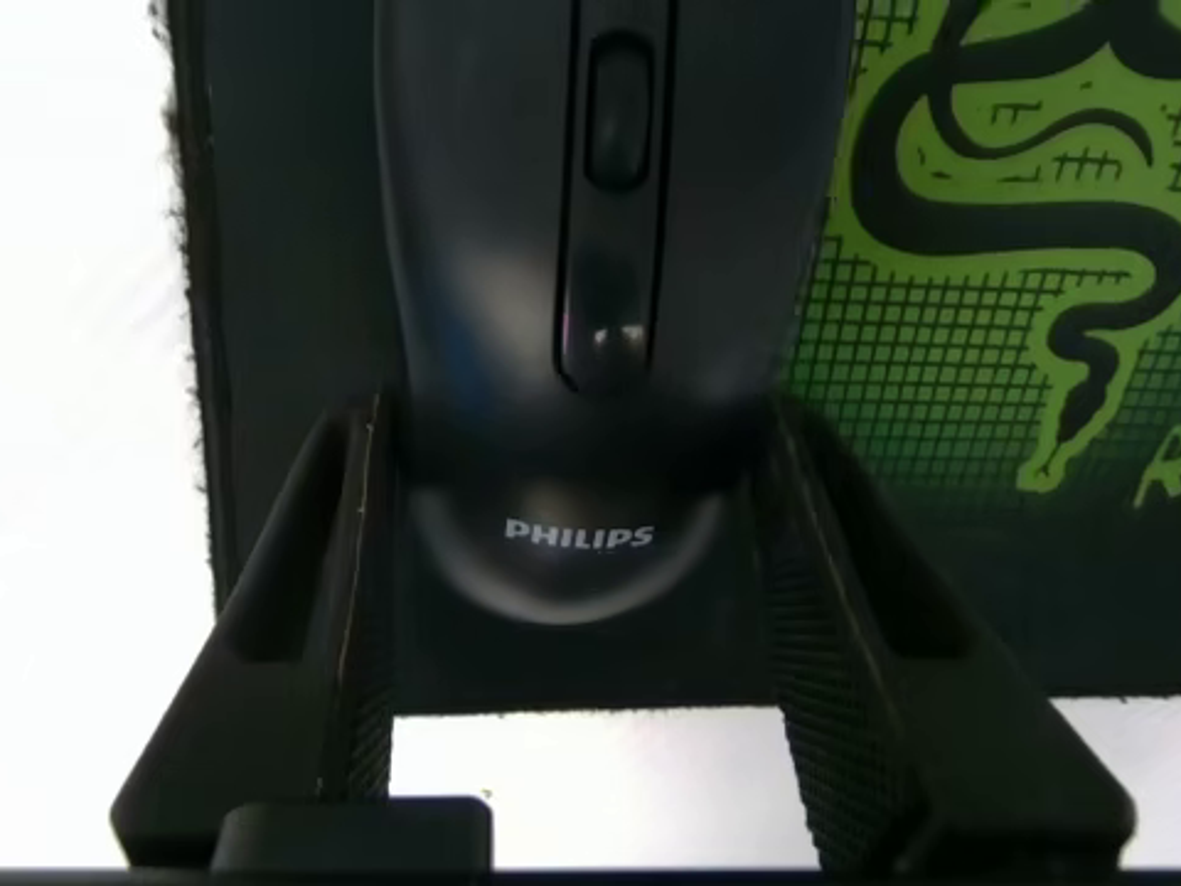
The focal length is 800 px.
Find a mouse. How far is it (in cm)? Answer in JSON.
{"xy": [608, 131], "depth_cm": 8.6}
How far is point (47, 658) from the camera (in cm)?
15.2
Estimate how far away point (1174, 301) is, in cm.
14.5
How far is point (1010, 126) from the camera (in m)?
0.129
